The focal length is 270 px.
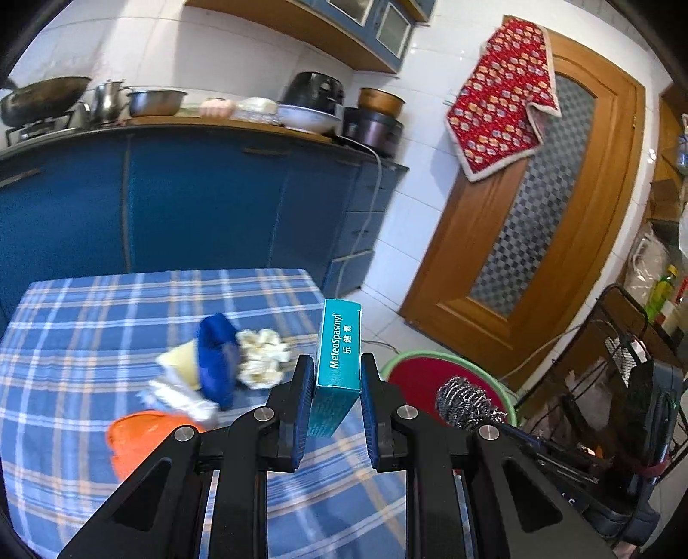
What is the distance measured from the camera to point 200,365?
221 mm

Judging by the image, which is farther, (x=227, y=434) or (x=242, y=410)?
(x=242, y=410)

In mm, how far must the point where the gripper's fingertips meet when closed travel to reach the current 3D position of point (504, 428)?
142

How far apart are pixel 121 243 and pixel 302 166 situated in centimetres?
57.1

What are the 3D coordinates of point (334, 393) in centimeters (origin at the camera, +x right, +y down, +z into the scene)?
(-0.1, 4.2, 10.7)

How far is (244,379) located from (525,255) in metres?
1.268

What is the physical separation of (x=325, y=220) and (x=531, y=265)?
0.977m

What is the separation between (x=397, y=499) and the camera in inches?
7.66

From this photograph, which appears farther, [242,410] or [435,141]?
[435,141]

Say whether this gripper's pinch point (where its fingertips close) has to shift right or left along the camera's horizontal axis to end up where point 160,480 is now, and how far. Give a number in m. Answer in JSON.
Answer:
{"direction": "left", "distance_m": 0.049}

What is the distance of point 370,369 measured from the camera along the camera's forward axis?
0.352ft

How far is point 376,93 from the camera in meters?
0.944

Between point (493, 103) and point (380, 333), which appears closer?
point (493, 103)

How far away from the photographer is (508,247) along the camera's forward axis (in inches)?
41.15

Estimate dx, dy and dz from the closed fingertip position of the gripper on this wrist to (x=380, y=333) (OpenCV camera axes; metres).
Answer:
(0.222, 0.171, 1.224)

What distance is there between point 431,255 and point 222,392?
122.7cm

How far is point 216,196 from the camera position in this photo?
1.949ft

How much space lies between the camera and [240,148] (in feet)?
1.846

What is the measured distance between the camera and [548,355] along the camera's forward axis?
3.427 feet

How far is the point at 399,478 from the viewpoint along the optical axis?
214 millimetres

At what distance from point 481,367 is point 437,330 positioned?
0.333 metres

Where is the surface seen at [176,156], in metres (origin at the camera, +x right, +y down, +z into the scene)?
(-0.354, -0.300, 0.446)

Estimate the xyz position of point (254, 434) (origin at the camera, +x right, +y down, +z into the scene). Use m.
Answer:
(-0.024, 0.041, 0.067)

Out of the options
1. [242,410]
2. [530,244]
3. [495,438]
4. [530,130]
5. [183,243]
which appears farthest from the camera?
[530,244]

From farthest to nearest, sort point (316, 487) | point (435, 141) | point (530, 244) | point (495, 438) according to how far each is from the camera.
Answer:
point (435, 141) > point (530, 244) > point (316, 487) > point (495, 438)

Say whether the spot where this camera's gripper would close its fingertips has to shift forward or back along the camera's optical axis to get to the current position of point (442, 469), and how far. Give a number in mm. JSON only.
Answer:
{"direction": "back", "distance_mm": 78}

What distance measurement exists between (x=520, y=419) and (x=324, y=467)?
71.3cm
